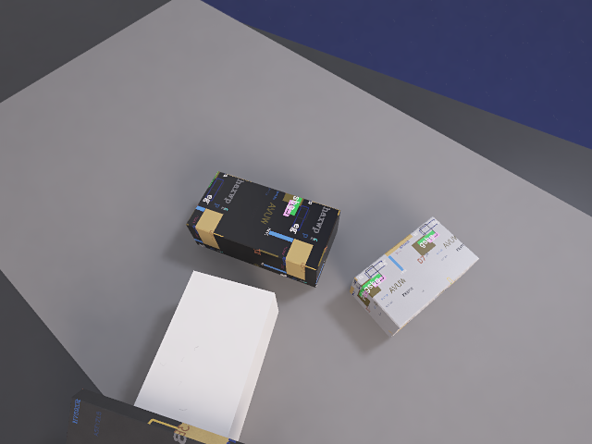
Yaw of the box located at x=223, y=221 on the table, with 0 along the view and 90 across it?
66°.
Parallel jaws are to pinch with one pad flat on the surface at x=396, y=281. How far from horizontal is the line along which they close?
90°.
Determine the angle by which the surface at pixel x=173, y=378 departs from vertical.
90°.
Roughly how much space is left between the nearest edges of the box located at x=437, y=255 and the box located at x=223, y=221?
27 millimetres.
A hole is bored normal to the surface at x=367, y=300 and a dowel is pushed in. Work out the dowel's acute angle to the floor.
1°.
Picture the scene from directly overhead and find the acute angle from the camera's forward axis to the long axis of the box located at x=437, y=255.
54°.
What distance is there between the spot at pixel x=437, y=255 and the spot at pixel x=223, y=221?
167 millimetres.
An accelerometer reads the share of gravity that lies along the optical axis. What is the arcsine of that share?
61°.
